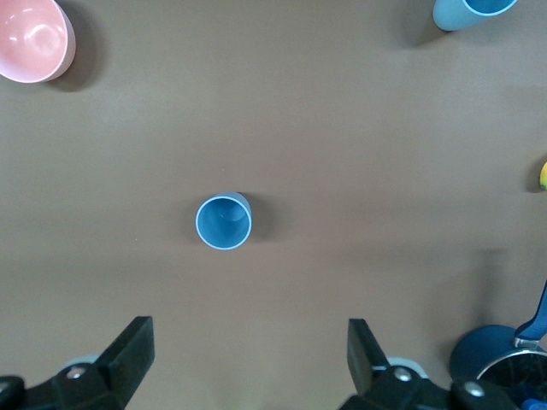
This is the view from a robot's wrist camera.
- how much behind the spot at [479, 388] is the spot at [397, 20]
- 0.405 m
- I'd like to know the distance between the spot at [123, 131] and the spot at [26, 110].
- 0.165 m
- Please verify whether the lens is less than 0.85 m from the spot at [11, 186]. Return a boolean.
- True
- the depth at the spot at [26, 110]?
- 0.544 m
